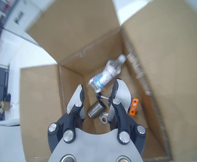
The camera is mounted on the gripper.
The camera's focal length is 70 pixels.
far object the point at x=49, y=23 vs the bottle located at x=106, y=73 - the bottle located at x=106, y=73
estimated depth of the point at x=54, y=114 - 21.1 cm
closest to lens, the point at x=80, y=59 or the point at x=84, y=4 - the point at x=84, y=4
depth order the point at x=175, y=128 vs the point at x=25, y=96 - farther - the point at x=25, y=96
